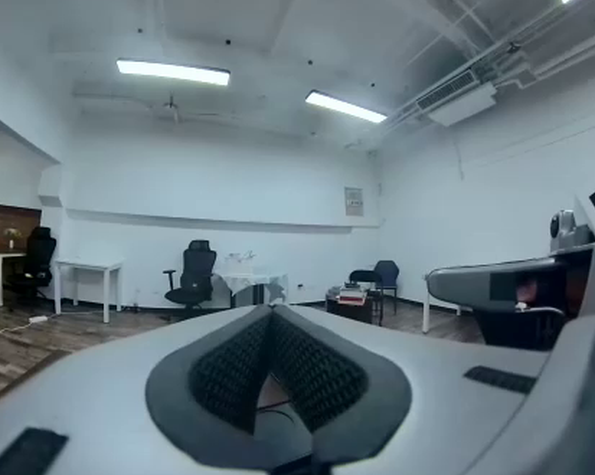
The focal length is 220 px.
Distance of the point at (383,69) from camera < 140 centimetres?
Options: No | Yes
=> No
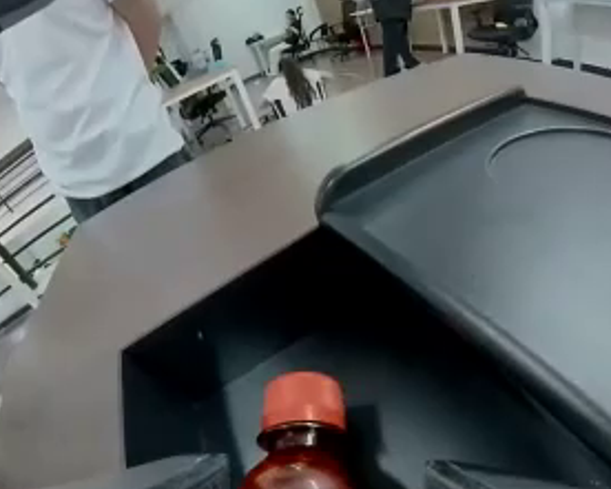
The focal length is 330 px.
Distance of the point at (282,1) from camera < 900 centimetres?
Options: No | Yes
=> Yes
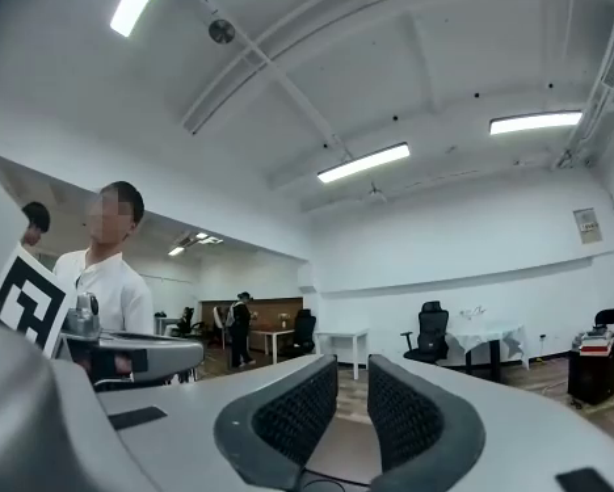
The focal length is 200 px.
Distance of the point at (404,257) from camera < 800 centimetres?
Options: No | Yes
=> Yes
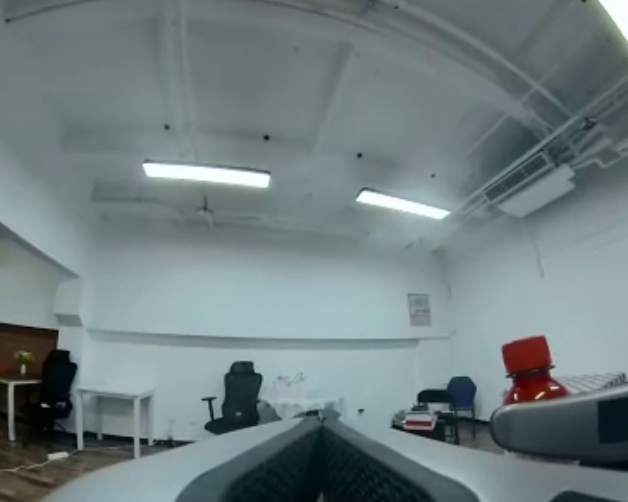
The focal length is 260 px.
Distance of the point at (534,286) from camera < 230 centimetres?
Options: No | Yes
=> No
